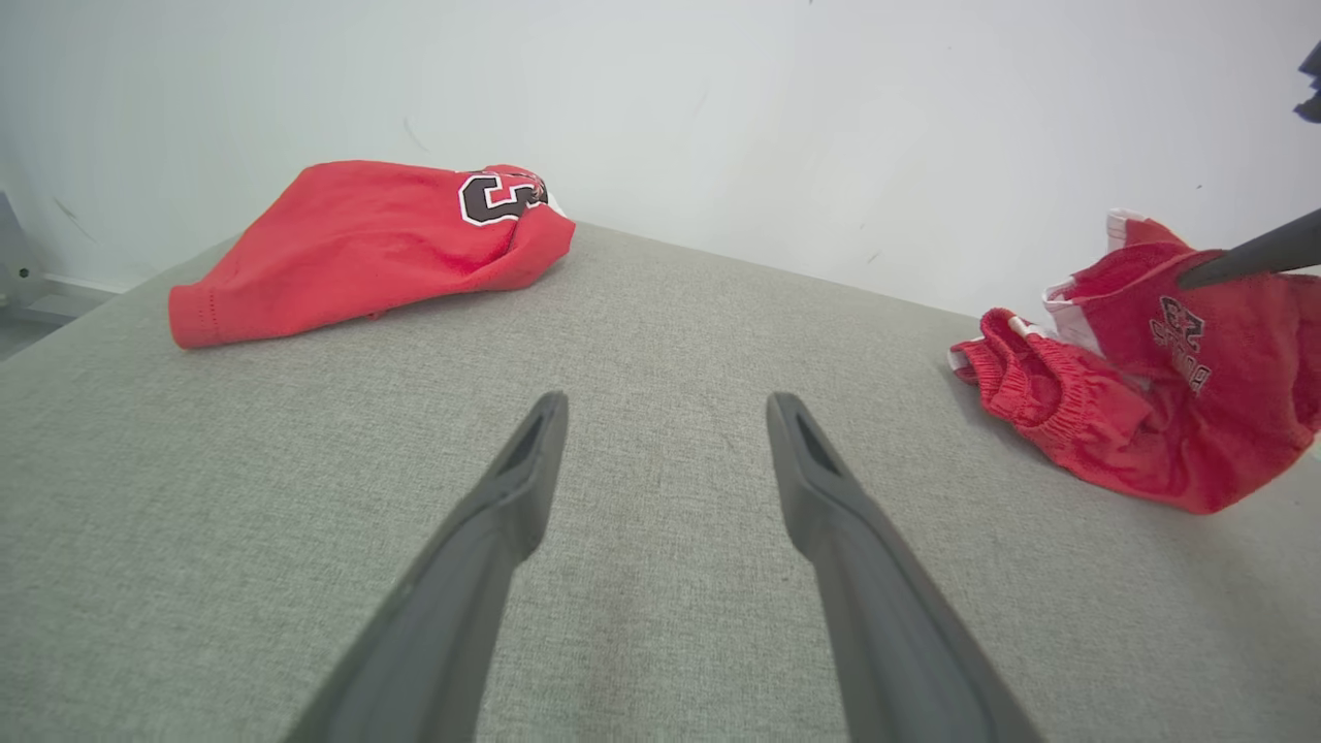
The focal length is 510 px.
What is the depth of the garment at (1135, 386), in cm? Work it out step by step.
Real size ≈ 13.8 cm
Edge pixels: (1102, 484), (1185, 245)
Apparent size = sqrt((1185 - 1102)^2 + (484 - 245)^2) = 253 px
Distance = focal length * real size / apparent size = 510 * 13.8 / 253 = 27.8 cm
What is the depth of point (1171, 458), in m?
0.28
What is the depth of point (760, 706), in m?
0.17
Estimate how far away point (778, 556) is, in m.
0.21
